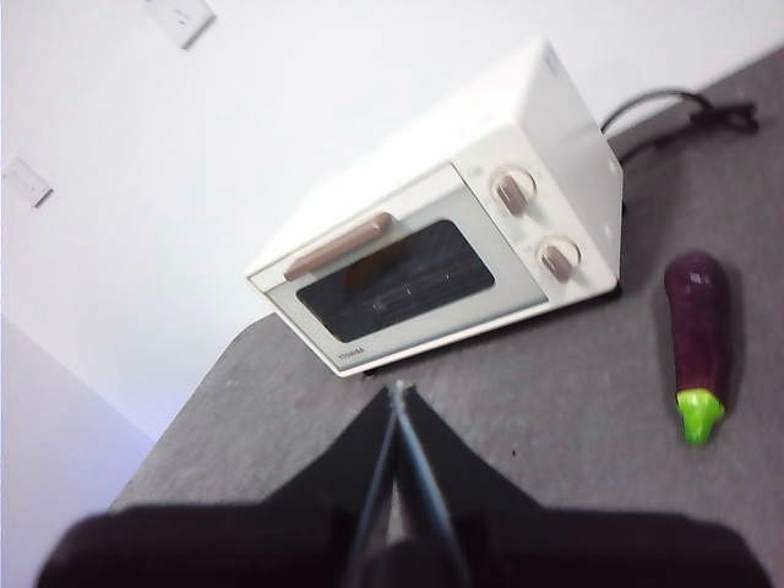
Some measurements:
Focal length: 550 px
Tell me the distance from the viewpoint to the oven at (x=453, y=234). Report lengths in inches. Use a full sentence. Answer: Measured from the camera, the oven at (x=453, y=234) is 19.6 inches away.
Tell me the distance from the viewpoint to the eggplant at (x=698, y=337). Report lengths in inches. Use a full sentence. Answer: Measured from the camera, the eggplant at (x=698, y=337) is 14.9 inches away.
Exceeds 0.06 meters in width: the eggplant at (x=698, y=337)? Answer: No.
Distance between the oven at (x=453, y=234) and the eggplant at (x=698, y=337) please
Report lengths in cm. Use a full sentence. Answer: As the crow flies, the oven at (x=453, y=234) to the eggplant at (x=698, y=337) is 21.2 centimeters.
